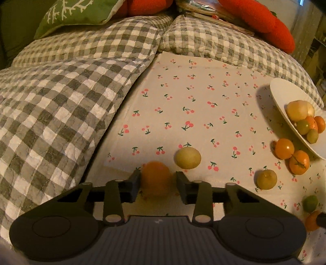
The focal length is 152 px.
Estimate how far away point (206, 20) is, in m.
0.347
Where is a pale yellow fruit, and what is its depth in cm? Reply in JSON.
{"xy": [188, 157], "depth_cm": 15.9}
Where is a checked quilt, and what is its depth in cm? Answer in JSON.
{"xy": [61, 106], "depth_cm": 14.8}
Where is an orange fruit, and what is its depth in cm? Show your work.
Pixel: (155, 177)
Edges: (156, 161), (157, 197)
Apparent span = sqrt((157 - 156)^2 + (197 - 161)^2) = 36 px
Actual span ≈ 3.5 cm
Distance from the camera = focal length * actual span / apparent span = 152 * 3.5 / 36 = 14.8 cm
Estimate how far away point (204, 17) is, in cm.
35.7
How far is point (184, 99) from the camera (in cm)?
23.3
